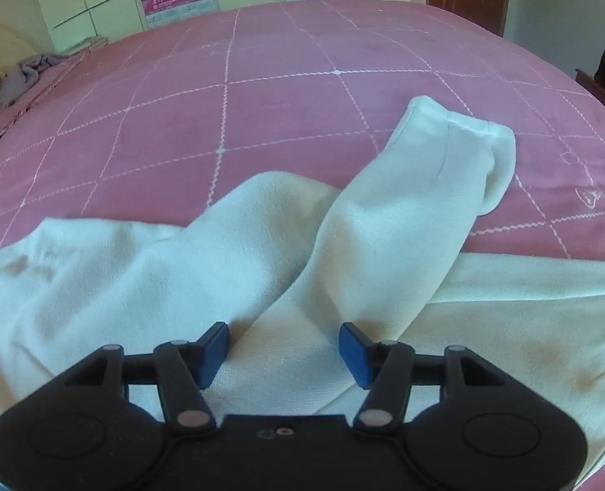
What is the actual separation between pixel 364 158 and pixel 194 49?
20.71 inches

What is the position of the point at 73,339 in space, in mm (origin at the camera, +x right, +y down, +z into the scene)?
(-168, 68, 174)

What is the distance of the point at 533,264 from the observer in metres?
0.20

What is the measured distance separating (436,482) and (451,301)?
15.6 cm

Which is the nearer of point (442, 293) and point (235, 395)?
point (235, 395)

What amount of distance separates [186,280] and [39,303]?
159 millimetres

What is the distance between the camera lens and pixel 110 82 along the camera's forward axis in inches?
19.93

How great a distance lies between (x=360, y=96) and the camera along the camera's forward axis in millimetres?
361

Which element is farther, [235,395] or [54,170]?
[54,170]

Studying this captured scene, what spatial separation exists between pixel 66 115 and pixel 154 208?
16.97 inches

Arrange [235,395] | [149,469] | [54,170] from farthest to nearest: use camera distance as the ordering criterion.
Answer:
[54,170], [235,395], [149,469]

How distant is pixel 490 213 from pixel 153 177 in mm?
330

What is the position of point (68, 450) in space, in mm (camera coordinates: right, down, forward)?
(-43, 38, 35)

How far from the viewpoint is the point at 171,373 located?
74 mm

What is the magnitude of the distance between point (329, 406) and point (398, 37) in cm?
69.5

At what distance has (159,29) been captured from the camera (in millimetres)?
843

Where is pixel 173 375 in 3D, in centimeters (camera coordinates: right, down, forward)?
(-3.5, 3.5, 7.3)

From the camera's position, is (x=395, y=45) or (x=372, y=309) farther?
(x=395, y=45)

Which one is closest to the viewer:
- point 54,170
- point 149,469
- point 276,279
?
point 149,469

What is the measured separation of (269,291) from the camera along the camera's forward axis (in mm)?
165

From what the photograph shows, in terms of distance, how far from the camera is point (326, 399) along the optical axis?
13.5 cm

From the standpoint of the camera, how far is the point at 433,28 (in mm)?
615

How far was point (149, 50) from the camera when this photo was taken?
632mm
